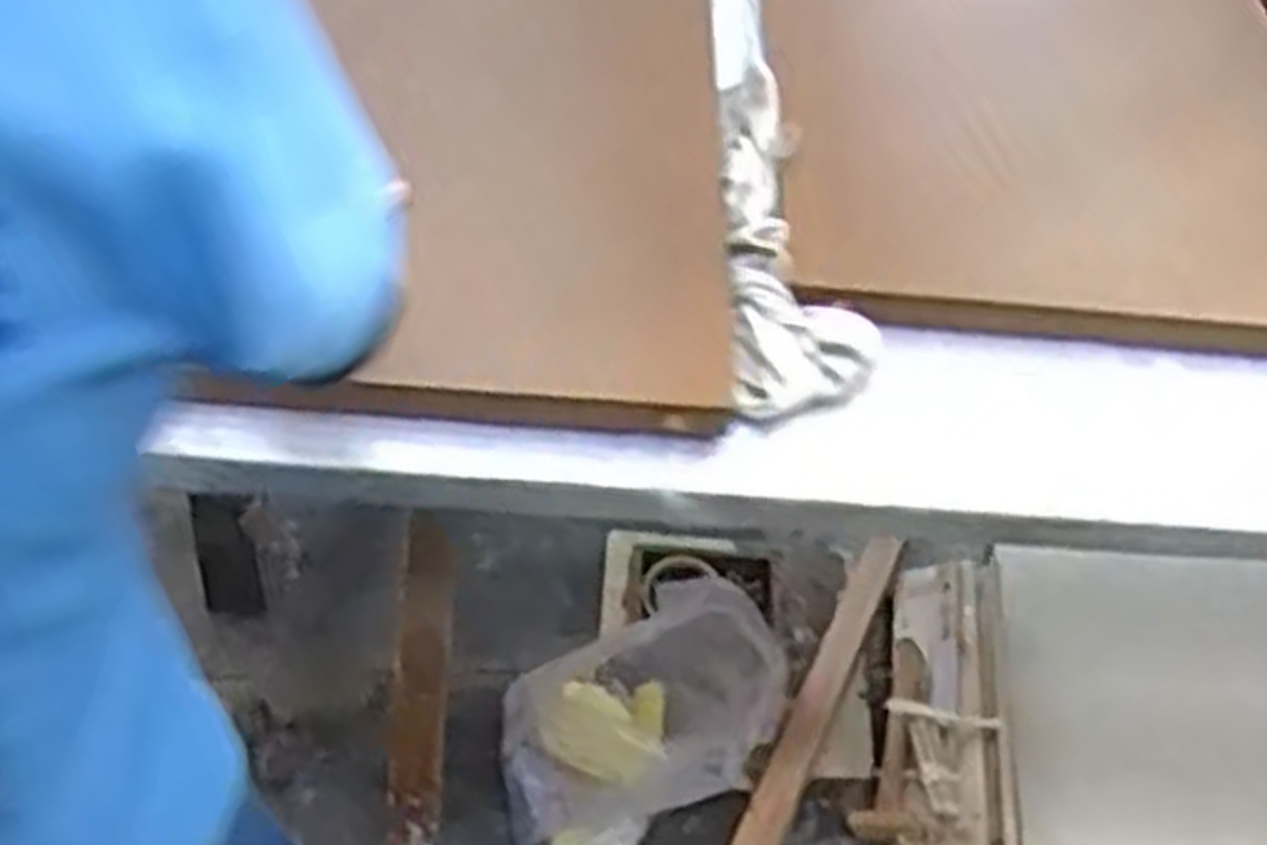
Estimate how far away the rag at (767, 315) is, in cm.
87.7
